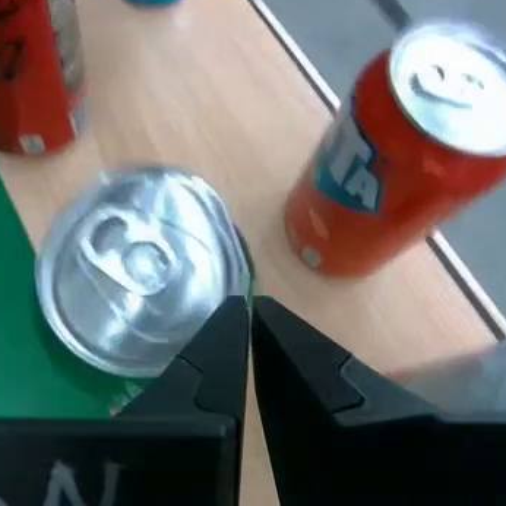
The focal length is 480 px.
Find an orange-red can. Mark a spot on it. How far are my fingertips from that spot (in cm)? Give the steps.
Where the fingertips would meet: at (257, 322), depth: about 10.9 cm
Orange-red can: at (420, 142), depth: about 15.2 cm
Forward = object depth - fingertip depth = 15.2 - 10.9 = 4.3 cm
Right of the fingertips: about 5.7 cm
Down from the fingertips: about -5.0 cm
Distance = sqrt(forward^2 + right^2 + down^2) = sqrt(4.3^2 + 5.7^2 + (-5.0)^2) = 8.7 cm
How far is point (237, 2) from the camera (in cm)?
32.8
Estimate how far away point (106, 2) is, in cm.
31.3
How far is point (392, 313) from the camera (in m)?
0.253
